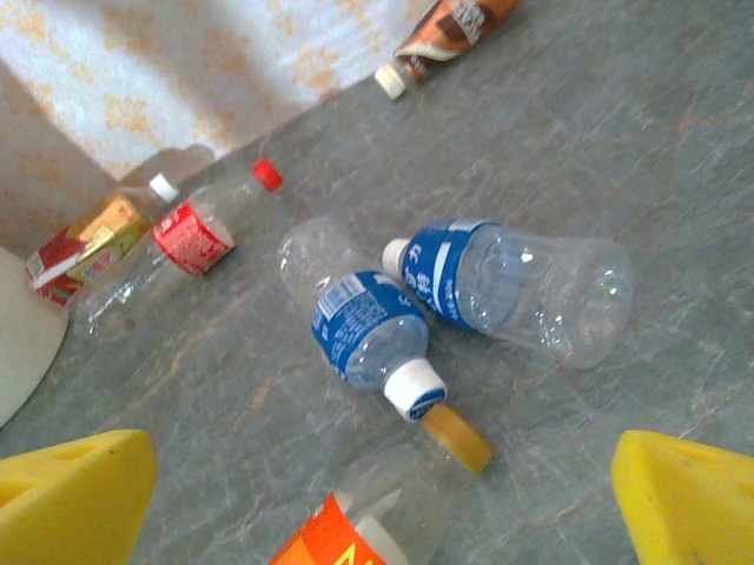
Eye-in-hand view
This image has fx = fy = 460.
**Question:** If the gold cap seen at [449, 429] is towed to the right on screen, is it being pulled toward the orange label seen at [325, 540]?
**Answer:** No

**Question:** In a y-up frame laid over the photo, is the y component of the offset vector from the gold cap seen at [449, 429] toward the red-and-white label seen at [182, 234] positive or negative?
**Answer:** Positive

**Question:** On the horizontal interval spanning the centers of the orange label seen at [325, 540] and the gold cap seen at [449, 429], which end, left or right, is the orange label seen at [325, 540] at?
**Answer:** Left

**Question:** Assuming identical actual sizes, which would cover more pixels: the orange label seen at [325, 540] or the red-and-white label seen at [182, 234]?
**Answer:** The orange label

